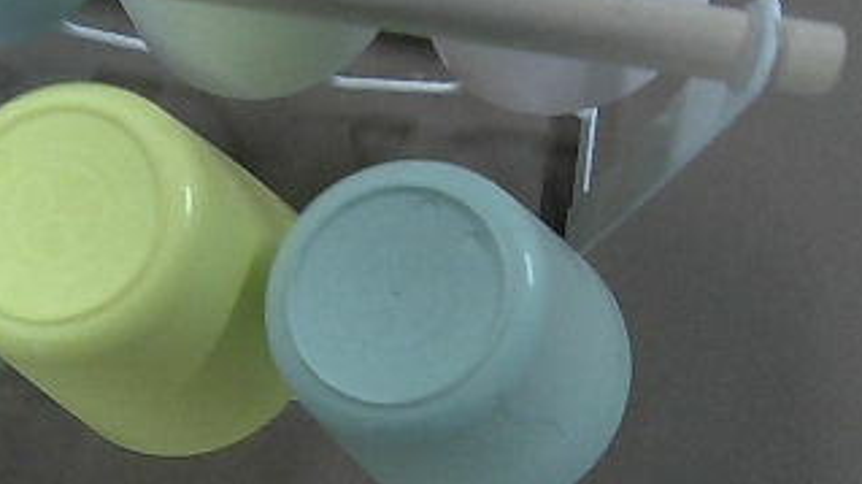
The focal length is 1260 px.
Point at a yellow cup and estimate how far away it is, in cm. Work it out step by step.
Location: (106, 250)
Opposite edges: (38, 384), (216, 152)
Apparent size = sqrt((216 - 38)^2 + (384 - 152)^2) = 292 px
True size ≈ 5.8 cm
Distance from the camera = focal length * true size / apparent size = 1260 * 5.8 / 292 = 25.0 cm
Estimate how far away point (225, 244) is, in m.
0.250
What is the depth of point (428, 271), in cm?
23.8
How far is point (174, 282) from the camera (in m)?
0.238
